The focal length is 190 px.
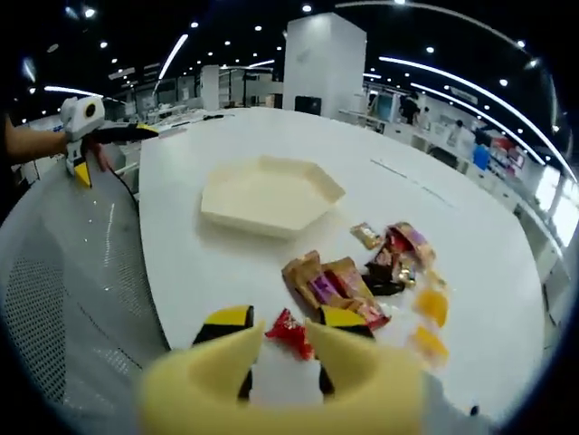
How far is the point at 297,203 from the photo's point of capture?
11.04 inches

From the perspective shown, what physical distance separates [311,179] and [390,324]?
262 mm

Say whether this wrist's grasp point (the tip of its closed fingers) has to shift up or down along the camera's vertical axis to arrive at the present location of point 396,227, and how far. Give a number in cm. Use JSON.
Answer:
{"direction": "up", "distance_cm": 4.9}

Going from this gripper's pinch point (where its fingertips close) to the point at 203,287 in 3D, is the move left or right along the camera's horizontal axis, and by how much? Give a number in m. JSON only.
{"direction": "left", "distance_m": 0.092}

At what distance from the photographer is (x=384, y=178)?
1.308ft

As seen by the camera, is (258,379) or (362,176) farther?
(362,176)

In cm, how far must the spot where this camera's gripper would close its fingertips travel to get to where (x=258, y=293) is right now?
5.7

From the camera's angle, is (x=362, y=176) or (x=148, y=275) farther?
(x=362, y=176)

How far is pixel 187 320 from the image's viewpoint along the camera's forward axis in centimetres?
13.9

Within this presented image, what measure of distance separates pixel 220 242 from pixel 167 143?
0.629 m

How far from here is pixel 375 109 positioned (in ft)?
6.653

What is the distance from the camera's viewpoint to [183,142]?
22.82 inches

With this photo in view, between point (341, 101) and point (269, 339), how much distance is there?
3.366 metres

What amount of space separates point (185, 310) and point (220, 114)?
1377 mm

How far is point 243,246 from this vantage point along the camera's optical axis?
0.215m

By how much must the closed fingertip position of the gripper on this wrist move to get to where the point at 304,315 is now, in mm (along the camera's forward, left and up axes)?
(26, -5, -26)

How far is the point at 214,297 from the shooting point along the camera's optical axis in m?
0.161

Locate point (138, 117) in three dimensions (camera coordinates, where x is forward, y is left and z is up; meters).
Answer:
(3.855, 4.510, 3.262)

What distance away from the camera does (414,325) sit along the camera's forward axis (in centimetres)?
13.5

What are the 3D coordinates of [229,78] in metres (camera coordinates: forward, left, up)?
(4.604, 1.796, 4.642)

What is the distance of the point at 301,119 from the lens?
101.2cm

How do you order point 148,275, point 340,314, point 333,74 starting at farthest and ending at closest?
point 333,74
point 148,275
point 340,314

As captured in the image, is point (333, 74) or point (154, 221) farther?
point (333, 74)

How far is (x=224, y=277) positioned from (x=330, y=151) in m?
0.469

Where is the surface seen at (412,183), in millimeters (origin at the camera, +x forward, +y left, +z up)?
(403, -325, 102)

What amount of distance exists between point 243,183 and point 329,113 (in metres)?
2.922

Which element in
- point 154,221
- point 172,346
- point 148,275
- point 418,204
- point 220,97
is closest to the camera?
point 172,346
